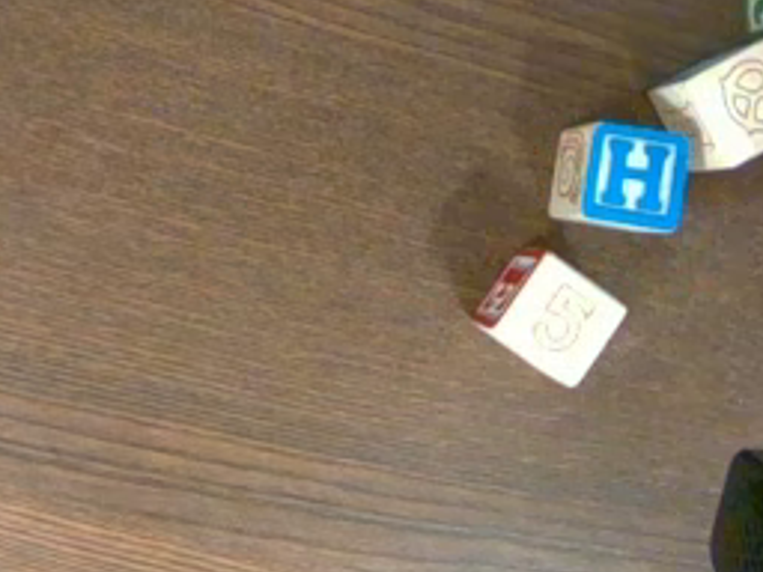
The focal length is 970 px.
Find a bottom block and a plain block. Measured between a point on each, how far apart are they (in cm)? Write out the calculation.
Bottom block: pixel (549, 314), depth: about 29.2 cm
Plain block: pixel (734, 105), depth: about 29.4 cm
Gap across the image: about 8.5 cm
Depth gap = 29.4 - 29.2 = 0.2 cm
Distance = sqrt(gap across the image^2 + depth gap^2) = sqrt(8.5^2 + 0.2^2) = 8.5 cm
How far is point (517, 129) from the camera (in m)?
0.325
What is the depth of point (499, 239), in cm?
32.3
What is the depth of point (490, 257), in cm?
32.3
